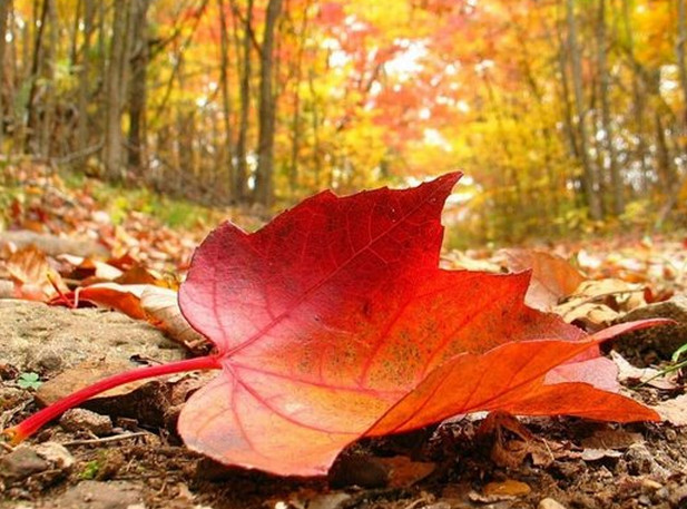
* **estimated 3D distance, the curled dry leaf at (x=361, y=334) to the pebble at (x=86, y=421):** 2.4 inches
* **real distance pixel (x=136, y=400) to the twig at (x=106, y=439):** 0.7 inches
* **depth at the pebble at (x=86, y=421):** 9.5 inches
